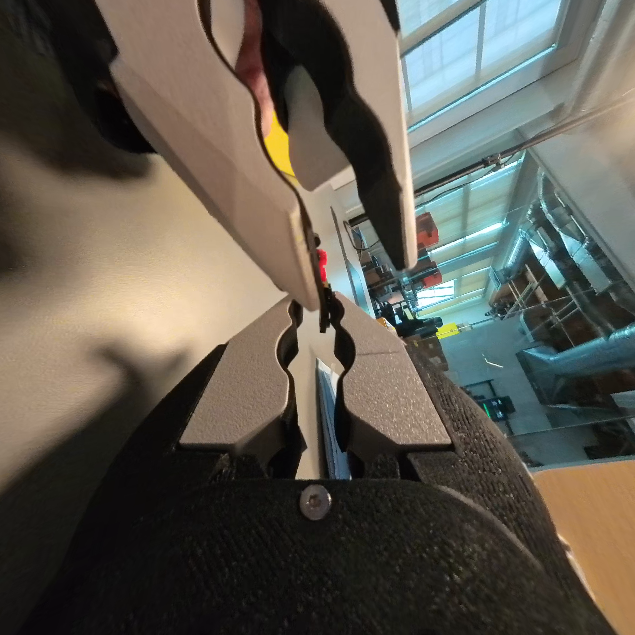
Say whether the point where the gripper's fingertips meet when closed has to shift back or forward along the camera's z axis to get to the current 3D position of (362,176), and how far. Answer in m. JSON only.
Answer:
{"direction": "back", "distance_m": 0.074}

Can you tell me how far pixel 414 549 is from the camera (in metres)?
0.044

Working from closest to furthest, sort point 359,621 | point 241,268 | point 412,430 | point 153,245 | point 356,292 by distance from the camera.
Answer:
1. point 359,621
2. point 412,430
3. point 153,245
4. point 241,268
5. point 356,292

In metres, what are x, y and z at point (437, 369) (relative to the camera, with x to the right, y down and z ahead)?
(0.038, 0.017, 0.085)

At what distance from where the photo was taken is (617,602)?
0.297m

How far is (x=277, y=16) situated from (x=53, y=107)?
0.108m

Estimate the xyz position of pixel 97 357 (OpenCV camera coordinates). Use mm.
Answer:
(-80, 15, 97)

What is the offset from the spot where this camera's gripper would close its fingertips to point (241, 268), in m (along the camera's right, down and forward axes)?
(-0.057, -0.024, 0.050)

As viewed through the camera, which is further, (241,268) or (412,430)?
(241,268)

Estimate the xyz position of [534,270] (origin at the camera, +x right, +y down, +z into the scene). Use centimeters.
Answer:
(374.4, -81.8, 459.4)

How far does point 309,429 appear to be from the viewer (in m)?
0.212

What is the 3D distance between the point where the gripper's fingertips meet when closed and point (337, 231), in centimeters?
48.1

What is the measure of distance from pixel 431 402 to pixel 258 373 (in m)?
0.052

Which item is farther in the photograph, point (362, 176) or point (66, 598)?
point (362, 176)

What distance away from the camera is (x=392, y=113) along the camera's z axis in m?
0.072

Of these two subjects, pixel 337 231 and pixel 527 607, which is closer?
pixel 527 607

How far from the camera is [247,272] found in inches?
8.21

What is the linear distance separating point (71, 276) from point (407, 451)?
126mm

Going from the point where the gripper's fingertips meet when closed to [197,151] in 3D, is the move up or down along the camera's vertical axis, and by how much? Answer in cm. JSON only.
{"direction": "up", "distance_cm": 2.1}

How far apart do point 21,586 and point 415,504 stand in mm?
98

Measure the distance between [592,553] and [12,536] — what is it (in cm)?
53.0

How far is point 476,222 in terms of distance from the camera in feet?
15.992

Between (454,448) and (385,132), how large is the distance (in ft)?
0.269

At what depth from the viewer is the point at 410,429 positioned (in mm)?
67

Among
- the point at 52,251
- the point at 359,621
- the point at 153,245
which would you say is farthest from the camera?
the point at 153,245

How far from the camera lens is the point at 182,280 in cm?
14.5

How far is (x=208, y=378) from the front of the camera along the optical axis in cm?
8.2
